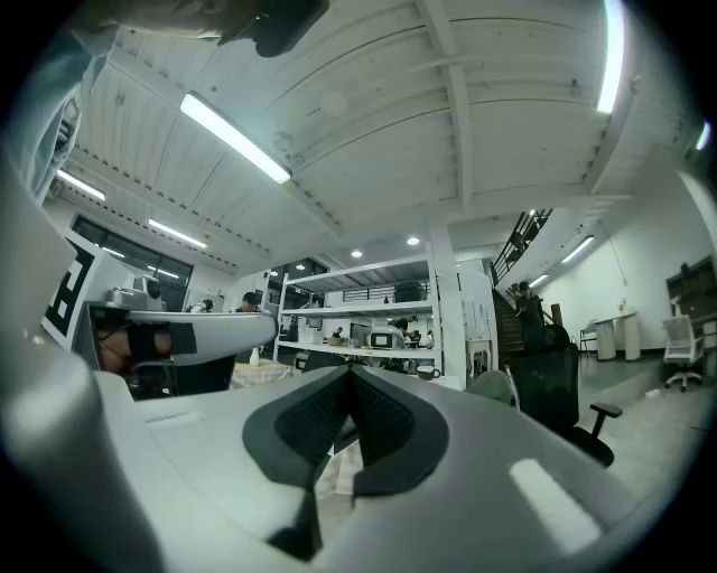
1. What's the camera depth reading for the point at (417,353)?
I'd say 4.1 feet.
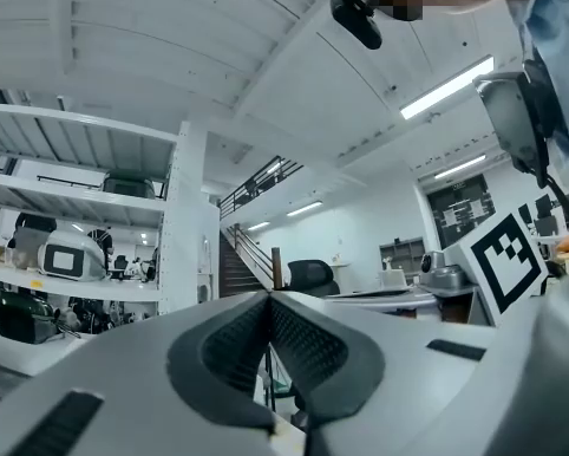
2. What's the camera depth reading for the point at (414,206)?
I'd say 10.2 feet.
